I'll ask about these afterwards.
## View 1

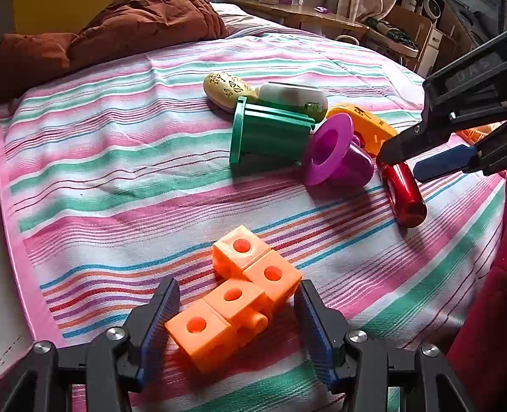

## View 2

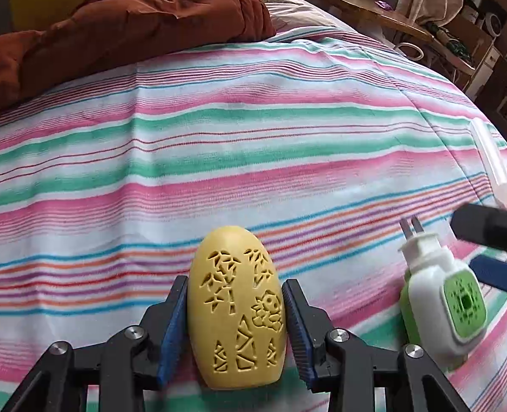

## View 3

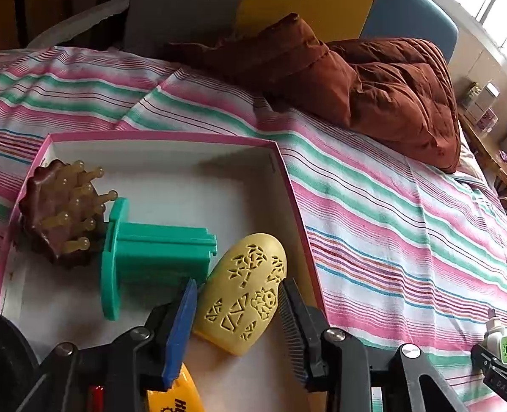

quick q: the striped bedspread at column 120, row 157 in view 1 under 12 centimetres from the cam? Nope.
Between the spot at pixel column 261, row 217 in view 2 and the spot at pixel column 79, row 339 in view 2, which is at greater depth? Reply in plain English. The spot at pixel column 261, row 217 in view 2 is farther.
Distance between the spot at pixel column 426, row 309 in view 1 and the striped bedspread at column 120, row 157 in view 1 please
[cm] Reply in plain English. Estimated: 23.5 centimetres.
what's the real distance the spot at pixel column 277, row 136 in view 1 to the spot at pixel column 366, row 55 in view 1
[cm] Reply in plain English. About 55.1 centimetres.
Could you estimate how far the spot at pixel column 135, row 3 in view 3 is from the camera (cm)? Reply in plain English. The camera is 60.4 centimetres from the spot at pixel column 135, row 3 in view 3.
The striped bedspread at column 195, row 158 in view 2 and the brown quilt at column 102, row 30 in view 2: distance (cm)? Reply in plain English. I get 17.6 centimetres.
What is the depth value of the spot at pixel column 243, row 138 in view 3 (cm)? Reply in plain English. About 20.3 centimetres.
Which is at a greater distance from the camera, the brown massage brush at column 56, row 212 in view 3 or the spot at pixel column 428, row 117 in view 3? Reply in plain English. I'd go with the spot at pixel column 428, row 117 in view 3.
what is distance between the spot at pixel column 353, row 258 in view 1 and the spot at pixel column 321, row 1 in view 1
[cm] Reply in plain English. The distance is about 181.8 centimetres.
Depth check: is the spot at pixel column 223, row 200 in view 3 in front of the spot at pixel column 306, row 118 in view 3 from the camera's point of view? Yep.
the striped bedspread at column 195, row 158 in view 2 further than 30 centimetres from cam Nope.
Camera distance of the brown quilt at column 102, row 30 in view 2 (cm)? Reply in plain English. Its depth is about 17.8 centimetres.
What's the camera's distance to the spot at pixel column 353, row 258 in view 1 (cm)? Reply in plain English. Estimated at 14.5 centimetres.
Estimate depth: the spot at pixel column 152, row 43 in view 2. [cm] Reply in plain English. Roughly 21.8 centimetres.
